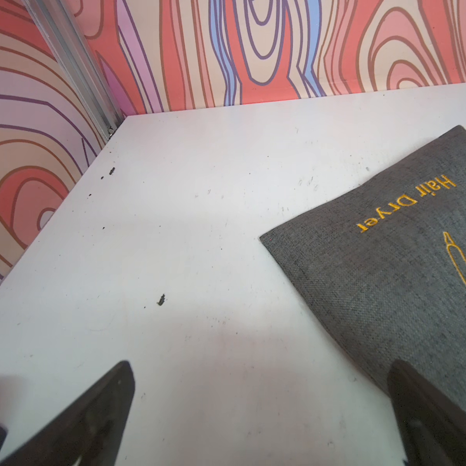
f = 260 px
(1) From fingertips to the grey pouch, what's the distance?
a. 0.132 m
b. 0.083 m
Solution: a
